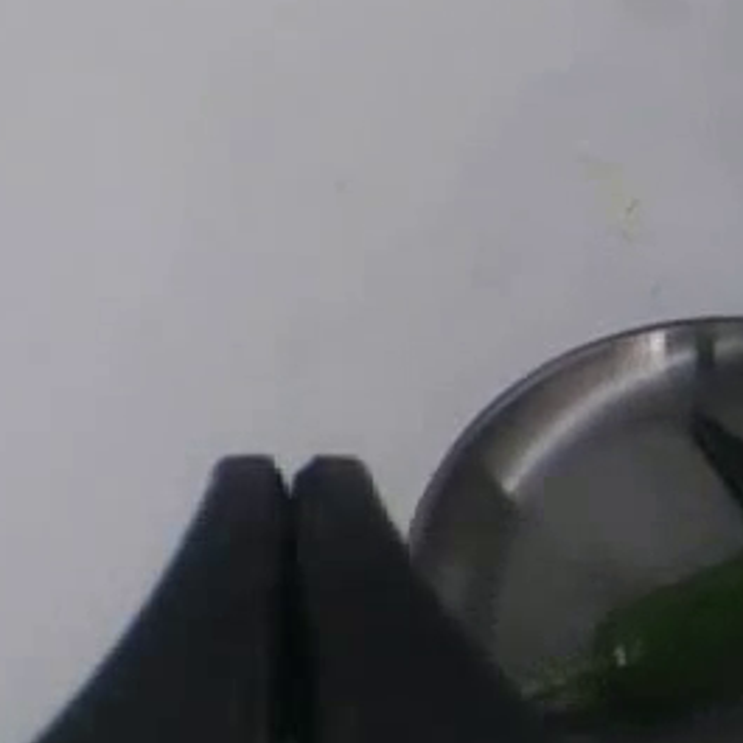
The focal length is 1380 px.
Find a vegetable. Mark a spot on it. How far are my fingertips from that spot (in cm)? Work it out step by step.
Where the fingertips would meet: at (288, 558), depth ≈ 12.0 cm
Vegetable: at (702, 637), depth ≈ 34.3 cm
Ahead = object depth - fingertip depth = 34.3 - 12.0 = 22.3 cm
Right of the fingertips ≈ 10.5 cm
Down from the fingertips ≈ 7.9 cm
Straight-line distance = √(ahead² + right² + down²) = √(22.3² + 10.5² + 7.9²) = 25.9 cm
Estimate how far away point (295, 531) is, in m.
0.100
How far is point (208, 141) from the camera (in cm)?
49.4
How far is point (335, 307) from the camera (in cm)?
43.7
